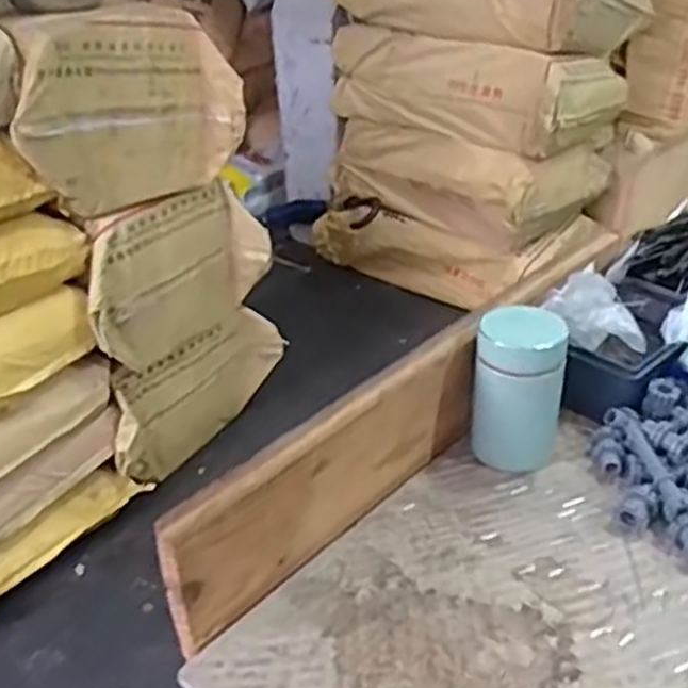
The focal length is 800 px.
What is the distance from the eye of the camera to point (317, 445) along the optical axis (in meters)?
0.513

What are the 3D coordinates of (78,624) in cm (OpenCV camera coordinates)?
(-46.6, 49.2, 140.2)

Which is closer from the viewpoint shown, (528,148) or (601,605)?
(601,605)

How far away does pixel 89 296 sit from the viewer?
1387 millimetres

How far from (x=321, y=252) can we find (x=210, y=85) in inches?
39.80

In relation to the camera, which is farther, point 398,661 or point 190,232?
point 190,232

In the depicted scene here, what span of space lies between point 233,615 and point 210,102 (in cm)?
112.7

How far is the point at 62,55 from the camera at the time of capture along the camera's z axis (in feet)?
3.994

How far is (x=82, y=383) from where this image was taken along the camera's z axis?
1.466m

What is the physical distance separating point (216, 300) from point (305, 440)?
46.14 inches

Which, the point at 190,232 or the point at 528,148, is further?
the point at 528,148

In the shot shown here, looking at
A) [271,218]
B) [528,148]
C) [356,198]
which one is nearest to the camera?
[528,148]

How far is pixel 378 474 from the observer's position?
0.581 metres

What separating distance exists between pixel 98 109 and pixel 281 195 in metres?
1.479

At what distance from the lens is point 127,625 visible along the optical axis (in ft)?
4.551

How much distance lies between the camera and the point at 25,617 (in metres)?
1.416

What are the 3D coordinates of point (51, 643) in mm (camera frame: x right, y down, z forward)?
(-505, 518, 1381)

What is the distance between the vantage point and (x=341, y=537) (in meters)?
0.563

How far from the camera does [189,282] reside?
155.1cm

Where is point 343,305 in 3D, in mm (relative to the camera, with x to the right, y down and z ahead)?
(-2, -126, 2591)

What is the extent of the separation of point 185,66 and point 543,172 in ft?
3.268

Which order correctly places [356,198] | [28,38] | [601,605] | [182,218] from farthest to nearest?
[356,198] > [182,218] > [28,38] > [601,605]

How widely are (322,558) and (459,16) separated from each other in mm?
1737
